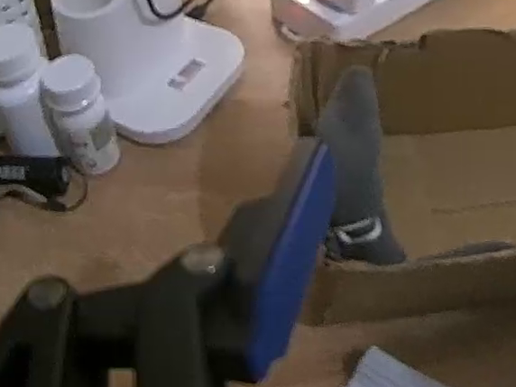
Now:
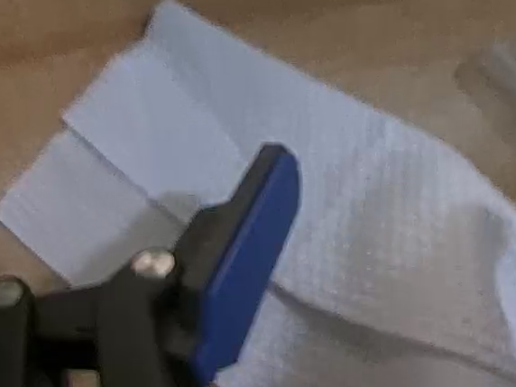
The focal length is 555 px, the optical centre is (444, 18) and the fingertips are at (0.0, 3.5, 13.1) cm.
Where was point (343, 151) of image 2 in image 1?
out of view
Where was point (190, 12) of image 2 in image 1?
[392, 358]
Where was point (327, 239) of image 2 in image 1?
out of view
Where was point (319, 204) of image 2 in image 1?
out of view
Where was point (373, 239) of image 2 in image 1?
out of view
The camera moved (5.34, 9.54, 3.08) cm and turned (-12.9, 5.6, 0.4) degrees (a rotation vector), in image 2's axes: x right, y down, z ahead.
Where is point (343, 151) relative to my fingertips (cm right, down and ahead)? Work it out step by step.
Same point in image 1: out of view, so can't triangulate
Estimated depth: about 16.4 cm
Right of the camera = (x - centre x) * depth / focal length = (343 - 444) * 16.4 / 555 = -3.0 cm
Down from the camera = (y - centre y) * depth / focal length = (151 - 18) * 16.4 / 555 = 3.9 cm
From the fingertips = (right, down, depth) - fingertips = (-3.0, 3.9, 16.4) - (0.0, 3.5, 13.1) = (-3.0, 0.4, 3.3) cm
Is that point where the fingertips would close? no
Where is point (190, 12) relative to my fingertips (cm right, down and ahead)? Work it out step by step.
Same point in image 1: (392, 358)
Lens distortion: too large to triangulate
Estimated depth: about 18.9 cm
Right of the camera: about -9.3 cm
Down from the camera: about -0.2 cm
From the fingertips = (right, down, depth) - fingertips = (-9.3, -0.2, 18.9) - (0.0, 3.5, 13.1) = (-9.3, -3.7, 5.8) cm
Is that point where the fingertips would close? no
